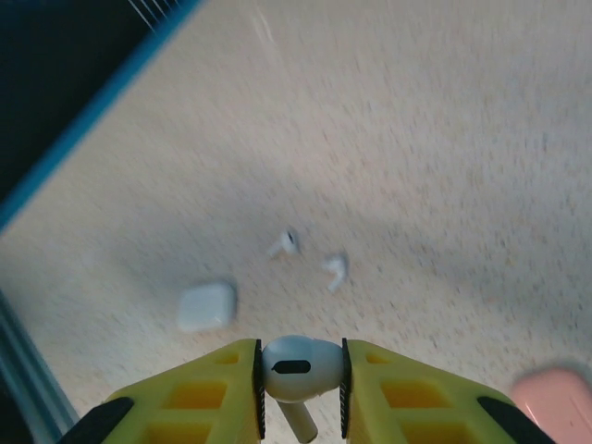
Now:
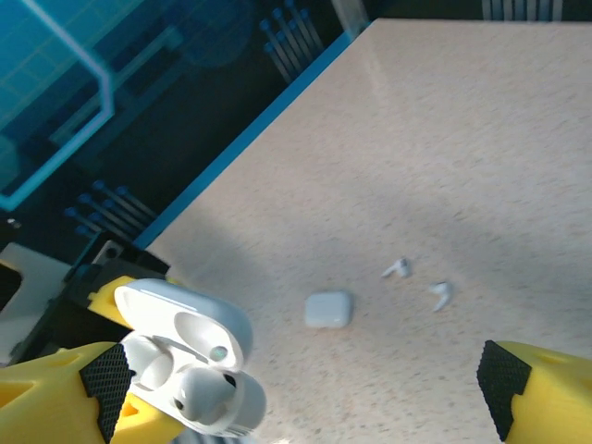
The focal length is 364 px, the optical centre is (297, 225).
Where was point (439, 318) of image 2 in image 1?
[336, 300]
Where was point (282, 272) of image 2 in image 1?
[152, 265]
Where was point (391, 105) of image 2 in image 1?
[270, 50]
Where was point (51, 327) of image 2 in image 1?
moved
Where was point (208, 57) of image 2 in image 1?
out of view
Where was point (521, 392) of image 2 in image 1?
on the gripper
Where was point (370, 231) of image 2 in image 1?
[252, 203]
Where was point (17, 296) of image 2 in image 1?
out of view
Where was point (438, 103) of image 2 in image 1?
[322, 43]
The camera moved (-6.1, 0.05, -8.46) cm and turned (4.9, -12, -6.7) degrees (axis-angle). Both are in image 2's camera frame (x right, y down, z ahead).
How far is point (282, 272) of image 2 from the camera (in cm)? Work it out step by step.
Match in image 1: (152, 265)
Lens distortion: small
Without the rotation = (152, 265) rotated by (-4.9, 12, 6.7) degrees = (228, 281)
Disparity in x = 228 - 282 = -54 px
Pixels from centre = 228 - 297 = -69 px
Depth = (focal length · move right - pixels from centre · move ahead) / disparity = (364 · (-6.1) - (-69) · (-8.46)) / (-54) = (-2220.4 - 583.74) / (-54) = -2804.14 / (-54) = 51.9 cm
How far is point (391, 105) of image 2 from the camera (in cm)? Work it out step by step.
Match in image 1: (270, 50)
Lens distortion: small
Without the rotation = (270, 50) rotated by (-4.9, 12, 6.7) degrees = (364, 88)
Disparity in x = 364 - 391 = -27 px
Pixels from centre = 364 - 297 = 67 px
Depth = (focal length · move right - pixels from centre · move ahead) / disparity = (364 · (-6.1) - 67 · (-8.46)) / (-27) = (-2220.4 - (-566.82)) / (-27) = -1653.58 / (-27) = 61.2 cm
